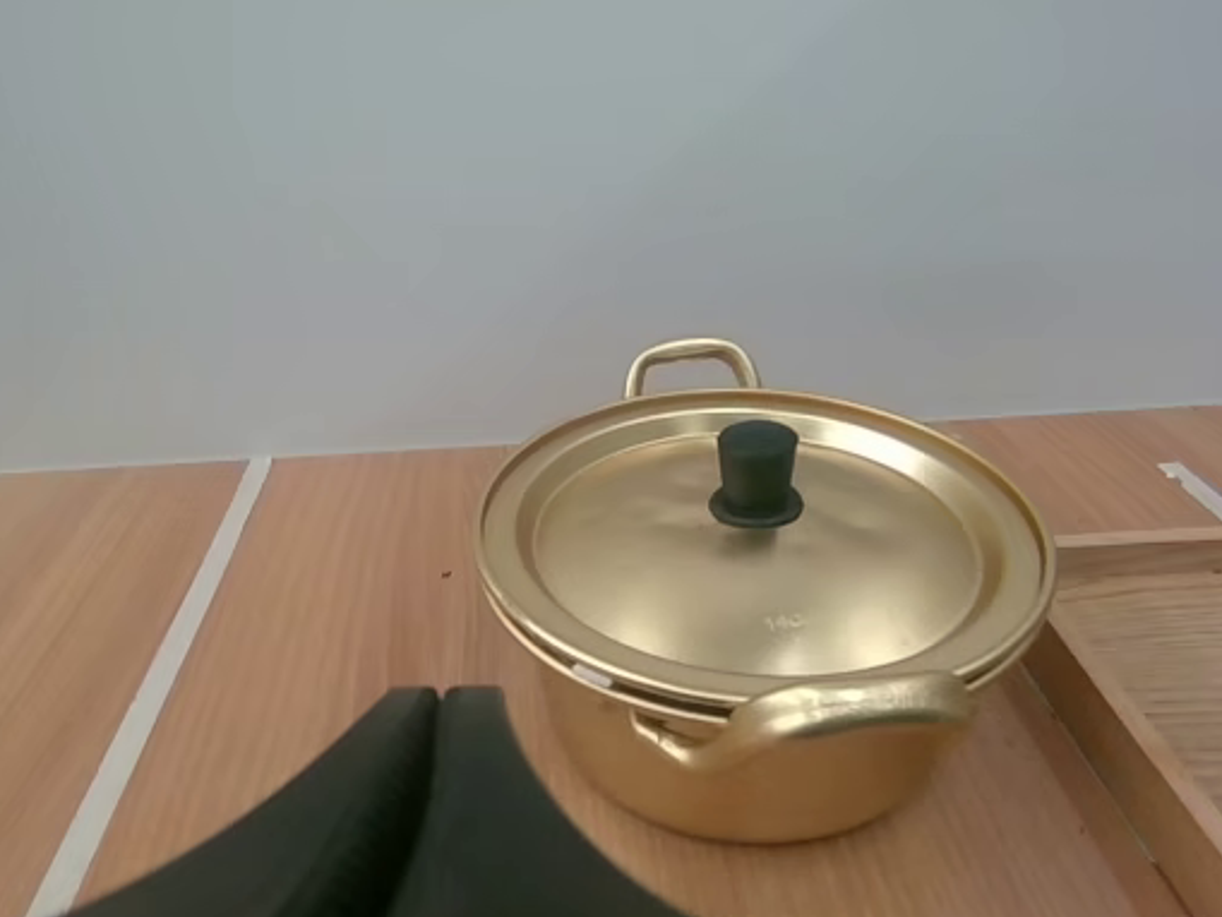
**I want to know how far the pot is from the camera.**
24.6 centimetres

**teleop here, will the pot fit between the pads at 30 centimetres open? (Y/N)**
Y

